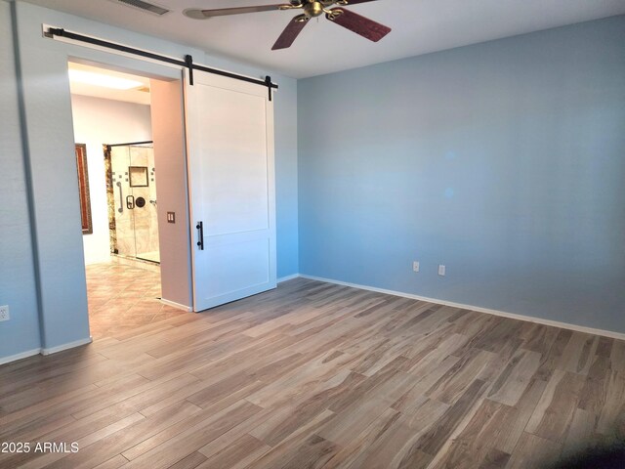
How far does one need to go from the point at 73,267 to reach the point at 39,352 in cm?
71

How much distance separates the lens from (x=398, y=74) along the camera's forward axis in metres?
4.43

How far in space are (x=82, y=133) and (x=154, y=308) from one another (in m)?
3.80

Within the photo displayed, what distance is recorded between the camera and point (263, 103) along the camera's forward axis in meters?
4.66

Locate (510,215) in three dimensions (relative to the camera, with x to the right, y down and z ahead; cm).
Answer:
(195, -19, 388)

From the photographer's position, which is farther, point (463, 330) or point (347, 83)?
point (347, 83)

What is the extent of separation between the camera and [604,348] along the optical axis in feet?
10.6

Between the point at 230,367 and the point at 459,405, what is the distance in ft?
5.28

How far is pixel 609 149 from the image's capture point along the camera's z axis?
132 inches

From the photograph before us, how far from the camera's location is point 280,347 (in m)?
3.31

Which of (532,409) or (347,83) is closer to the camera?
(532,409)

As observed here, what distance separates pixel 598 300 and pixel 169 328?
155 inches

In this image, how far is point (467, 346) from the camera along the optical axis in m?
3.31

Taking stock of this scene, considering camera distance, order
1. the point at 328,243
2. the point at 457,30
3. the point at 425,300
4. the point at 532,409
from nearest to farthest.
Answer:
the point at 532,409, the point at 457,30, the point at 425,300, the point at 328,243

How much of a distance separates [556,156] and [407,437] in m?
2.87

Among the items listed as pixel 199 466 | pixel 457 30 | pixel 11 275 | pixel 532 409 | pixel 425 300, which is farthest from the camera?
pixel 425 300

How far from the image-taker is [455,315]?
13.3 feet

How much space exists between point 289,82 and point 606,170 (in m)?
3.68

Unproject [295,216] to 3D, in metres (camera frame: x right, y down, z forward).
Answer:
(-0.24, -0.25, 5.54)

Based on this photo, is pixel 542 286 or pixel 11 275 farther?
pixel 542 286

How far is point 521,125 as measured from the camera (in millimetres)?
3744

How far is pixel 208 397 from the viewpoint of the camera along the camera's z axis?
256 centimetres

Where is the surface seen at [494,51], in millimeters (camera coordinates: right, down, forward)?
(1762, -1772, 3812)
